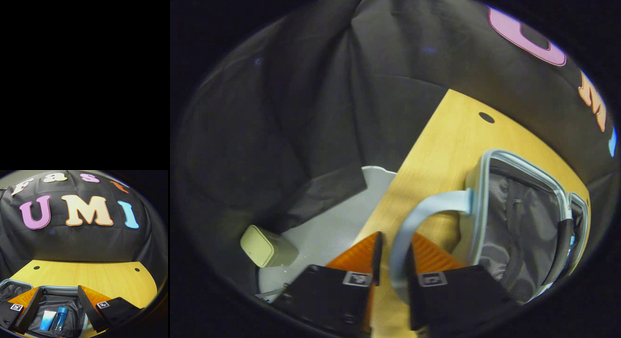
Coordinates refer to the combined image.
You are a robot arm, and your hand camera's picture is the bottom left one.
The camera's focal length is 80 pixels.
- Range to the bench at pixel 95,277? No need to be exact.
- ~49 cm
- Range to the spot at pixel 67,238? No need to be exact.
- ~56 cm
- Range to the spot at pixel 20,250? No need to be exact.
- ~52 cm
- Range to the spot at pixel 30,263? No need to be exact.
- ~56 cm
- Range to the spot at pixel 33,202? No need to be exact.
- ~37 cm
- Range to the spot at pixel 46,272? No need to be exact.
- ~48 cm
